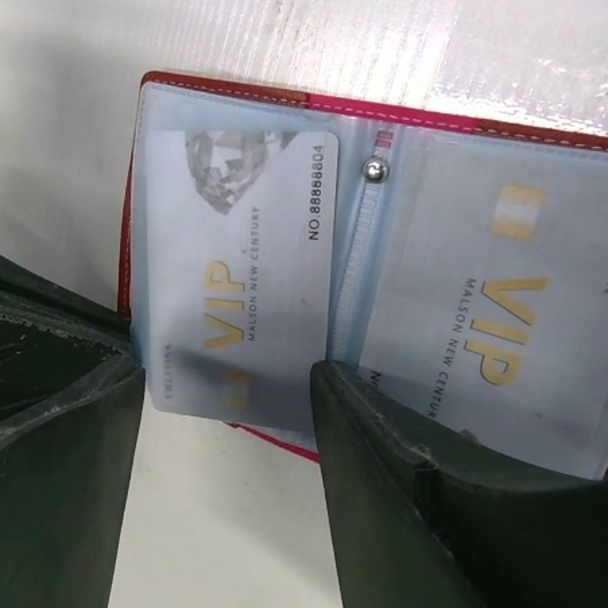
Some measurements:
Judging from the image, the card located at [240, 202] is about 9 cm long.
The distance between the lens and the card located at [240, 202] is 15 cm.
